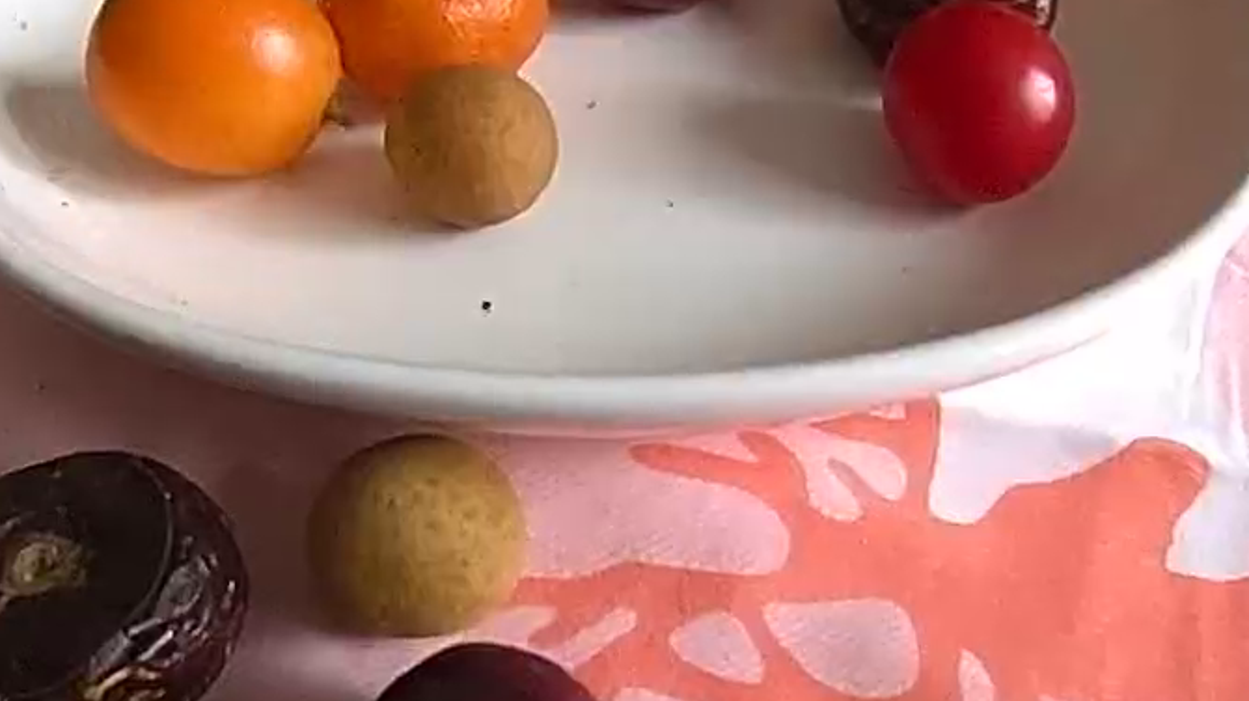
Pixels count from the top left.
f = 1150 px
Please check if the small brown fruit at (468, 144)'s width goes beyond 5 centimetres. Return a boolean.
false
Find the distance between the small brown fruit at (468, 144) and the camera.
15.7 centimetres
